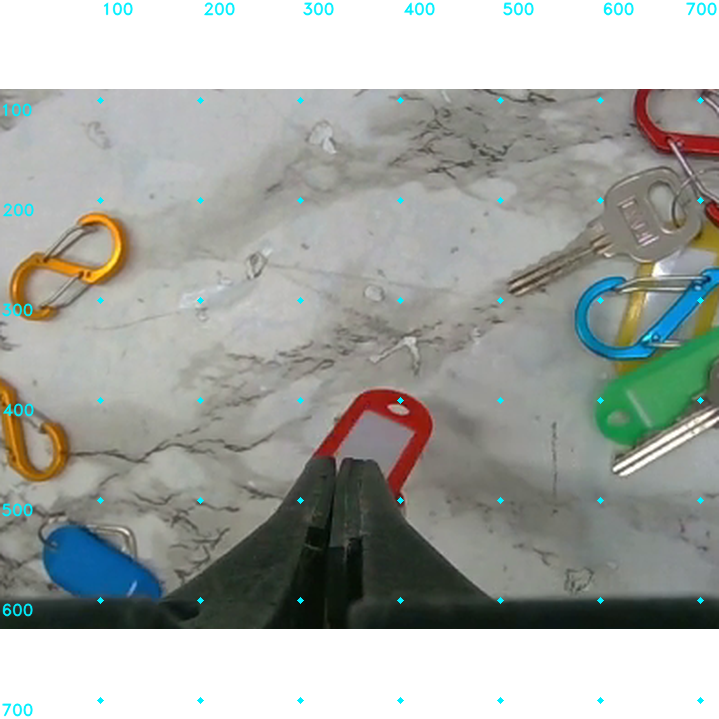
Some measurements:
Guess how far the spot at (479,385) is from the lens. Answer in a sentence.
That's 21.0 centimeters.
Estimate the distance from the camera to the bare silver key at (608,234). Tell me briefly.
Around 19.7 centimeters.
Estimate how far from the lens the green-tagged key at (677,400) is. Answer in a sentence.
The depth is 18.5 centimeters.
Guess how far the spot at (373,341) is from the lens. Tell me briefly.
22.1 centimeters, roughly.
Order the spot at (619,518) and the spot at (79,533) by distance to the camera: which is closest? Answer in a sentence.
The spot at (619,518) is closest.
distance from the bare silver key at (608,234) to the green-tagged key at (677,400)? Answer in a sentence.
They're about 4.9 centimeters apart.
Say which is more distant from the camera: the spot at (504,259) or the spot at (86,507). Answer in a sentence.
The spot at (86,507) is more distant.
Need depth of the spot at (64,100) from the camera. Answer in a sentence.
It's roughly 26.2 centimeters from the lens.
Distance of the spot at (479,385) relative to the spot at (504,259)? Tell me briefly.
3.7 centimeters or so.
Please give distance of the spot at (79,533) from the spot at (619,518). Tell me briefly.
Roughly 17.6 centimeters in a straight line.
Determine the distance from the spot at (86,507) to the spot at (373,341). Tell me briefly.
Estimated: 12.0 centimeters.
